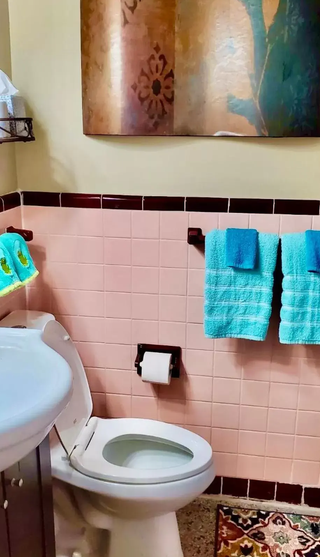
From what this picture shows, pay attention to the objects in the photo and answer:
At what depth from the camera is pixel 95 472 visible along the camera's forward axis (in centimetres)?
166

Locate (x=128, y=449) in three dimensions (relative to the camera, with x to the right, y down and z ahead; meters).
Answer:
(-0.11, 0.62, 1.94)

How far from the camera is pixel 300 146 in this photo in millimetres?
1810

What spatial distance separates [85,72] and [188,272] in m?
0.80

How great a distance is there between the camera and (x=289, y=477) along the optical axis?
213 cm

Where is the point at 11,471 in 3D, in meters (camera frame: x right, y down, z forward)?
(-0.37, 0.48, 1.33)

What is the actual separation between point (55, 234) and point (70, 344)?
0.43 m

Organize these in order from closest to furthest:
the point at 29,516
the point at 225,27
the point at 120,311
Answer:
the point at 29,516 < the point at 225,27 < the point at 120,311

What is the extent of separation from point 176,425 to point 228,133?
1098 mm

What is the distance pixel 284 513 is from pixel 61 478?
3.09ft

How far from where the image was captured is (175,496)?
1.65m

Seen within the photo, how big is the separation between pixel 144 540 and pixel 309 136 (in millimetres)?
1454

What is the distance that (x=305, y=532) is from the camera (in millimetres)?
2004

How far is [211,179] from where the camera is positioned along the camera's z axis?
1883 mm

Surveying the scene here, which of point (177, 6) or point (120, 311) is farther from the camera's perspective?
point (120, 311)

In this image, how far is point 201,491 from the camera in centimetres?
171

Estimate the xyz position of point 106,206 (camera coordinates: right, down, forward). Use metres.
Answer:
(-0.20, -0.27, 1.95)

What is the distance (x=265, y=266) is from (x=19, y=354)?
880 mm

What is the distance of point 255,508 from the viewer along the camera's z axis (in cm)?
213

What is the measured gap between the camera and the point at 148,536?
1.76 metres

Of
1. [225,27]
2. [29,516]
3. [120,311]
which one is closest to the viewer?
[29,516]

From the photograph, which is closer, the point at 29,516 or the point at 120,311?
the point at 29,516

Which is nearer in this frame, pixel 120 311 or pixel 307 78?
pixel 307 78
